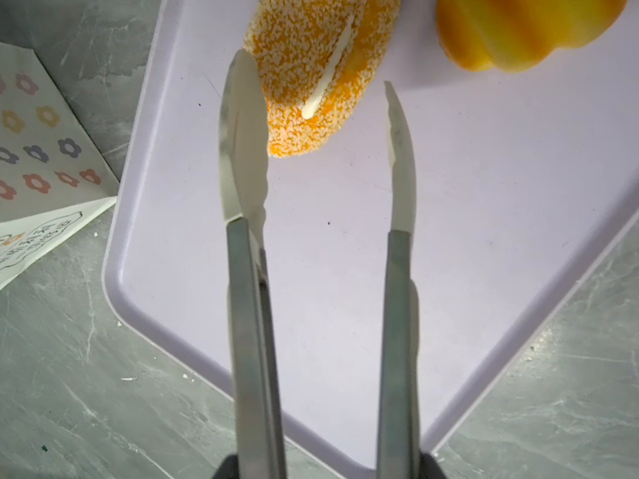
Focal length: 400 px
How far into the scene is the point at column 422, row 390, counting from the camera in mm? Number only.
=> 259
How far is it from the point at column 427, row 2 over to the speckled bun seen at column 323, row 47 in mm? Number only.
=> 62
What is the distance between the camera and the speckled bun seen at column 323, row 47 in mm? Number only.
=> 178
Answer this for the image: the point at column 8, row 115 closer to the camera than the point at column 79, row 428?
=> Yes.
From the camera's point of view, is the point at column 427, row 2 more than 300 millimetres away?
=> No.
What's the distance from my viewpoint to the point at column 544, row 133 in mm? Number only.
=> 197
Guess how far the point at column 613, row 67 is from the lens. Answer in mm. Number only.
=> 180
